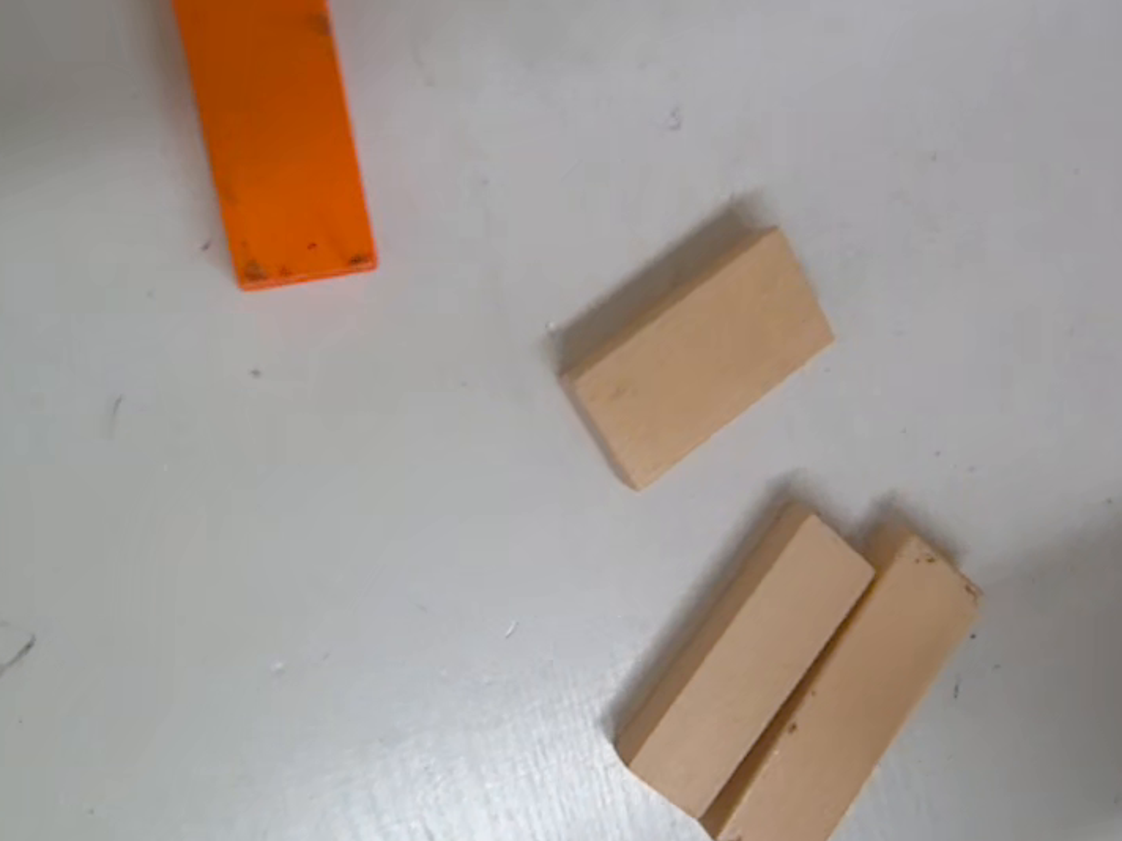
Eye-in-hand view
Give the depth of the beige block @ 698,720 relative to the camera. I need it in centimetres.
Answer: The beige block @ 698,720 lies at roughly 25.6 cm from the camera.
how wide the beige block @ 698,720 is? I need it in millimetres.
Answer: From the image, the width of the beige block @ 698,720 is estimated at 28 mm.
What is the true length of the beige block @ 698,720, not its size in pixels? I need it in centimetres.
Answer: The estimated length of the beige block @ 698,720 is 7.3 cm.
